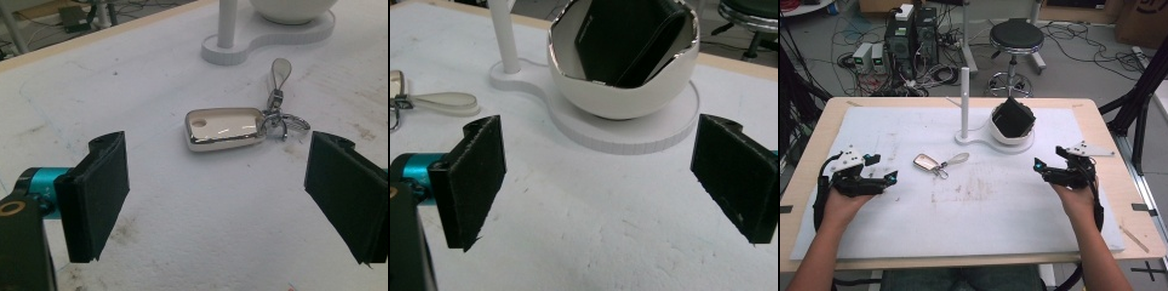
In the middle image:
Q1. depth of the bowl at x=624, y=96
I need it in centimeters.
A1. About 20.6 cm.

Q2. depth of the spot at x=537, y=43
I need it in centimeters.
A2. About 41.2 cm.

Q3. depth of the spot at x=509, y=72
I need it in centimeters.
A3. About 32.5 cm.

Q4. depth of the spot at x=744, y=171
I need it in centimeters.
A4. About 8.1 cm.

Q5. depth of the spot at x=747, y=273
I need it in centimeters.
A5. About 17.6 cm.

Q6. depth of the spot at x=570, y=258
I need it in centimeters.
A6. About 18.3 cm.

Q7. Work out how far the spot at x=491, y=242 is from the camera's viewpoint. I need it in centimeters.
A7. About 19.0 cm.

